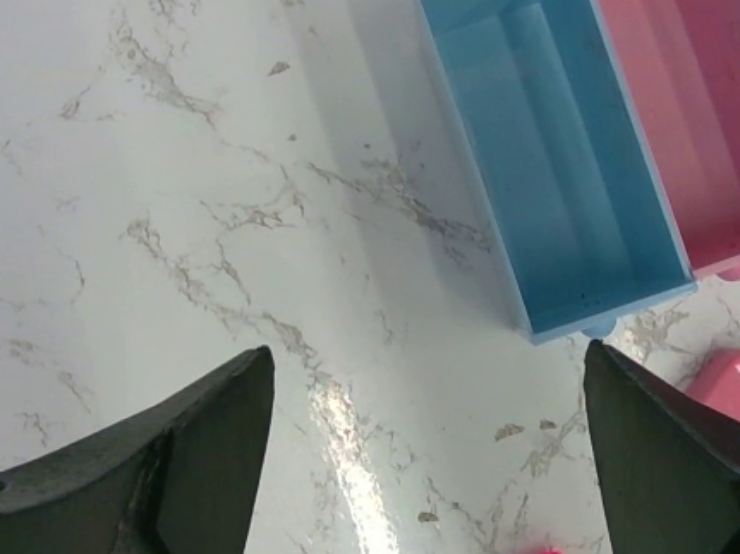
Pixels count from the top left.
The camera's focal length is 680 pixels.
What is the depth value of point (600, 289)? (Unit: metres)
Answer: 0.347 m
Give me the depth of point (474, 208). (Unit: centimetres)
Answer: 35.6 cm
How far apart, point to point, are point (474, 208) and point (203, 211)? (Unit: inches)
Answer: 5.6 in
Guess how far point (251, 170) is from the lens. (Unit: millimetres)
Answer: 363 mm
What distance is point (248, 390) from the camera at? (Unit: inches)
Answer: 5.1 in
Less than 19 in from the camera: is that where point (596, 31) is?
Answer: Yes
